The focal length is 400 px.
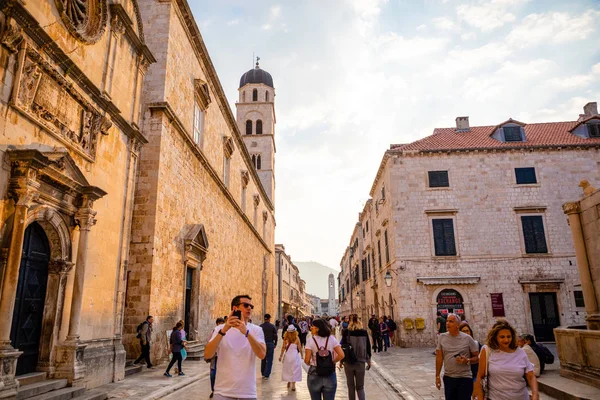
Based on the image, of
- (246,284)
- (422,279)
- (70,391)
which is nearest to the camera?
(70,391)

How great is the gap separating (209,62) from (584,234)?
15.7 m

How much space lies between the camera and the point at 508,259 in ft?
68.1

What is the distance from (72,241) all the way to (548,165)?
75.3 feet

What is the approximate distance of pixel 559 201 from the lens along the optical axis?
840 inches

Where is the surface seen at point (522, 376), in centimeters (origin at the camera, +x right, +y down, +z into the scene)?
(217, 172, 393)

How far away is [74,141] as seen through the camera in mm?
8117

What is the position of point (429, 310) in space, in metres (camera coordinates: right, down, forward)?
(6.51, 5.56, 20.23)

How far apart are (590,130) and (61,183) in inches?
1054

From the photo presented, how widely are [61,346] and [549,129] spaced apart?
27299 millimetres

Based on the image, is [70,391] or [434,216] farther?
[434,216]

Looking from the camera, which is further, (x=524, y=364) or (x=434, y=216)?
(x=434, y=216)

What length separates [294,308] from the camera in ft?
242

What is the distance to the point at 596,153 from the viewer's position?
866 inches

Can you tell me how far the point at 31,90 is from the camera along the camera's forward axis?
22.3 feet

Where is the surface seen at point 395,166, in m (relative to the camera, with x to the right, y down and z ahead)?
(5.27, -1.85, 22.22)

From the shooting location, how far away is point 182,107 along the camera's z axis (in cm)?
1510

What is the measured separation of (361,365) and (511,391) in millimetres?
3001

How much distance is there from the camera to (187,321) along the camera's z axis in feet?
50.9

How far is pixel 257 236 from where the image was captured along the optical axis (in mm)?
34469

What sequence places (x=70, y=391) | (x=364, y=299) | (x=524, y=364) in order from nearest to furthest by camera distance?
(x=524, y=364) → (x=70, y=391) → (x=364, y=299)

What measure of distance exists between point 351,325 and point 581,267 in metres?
6.97
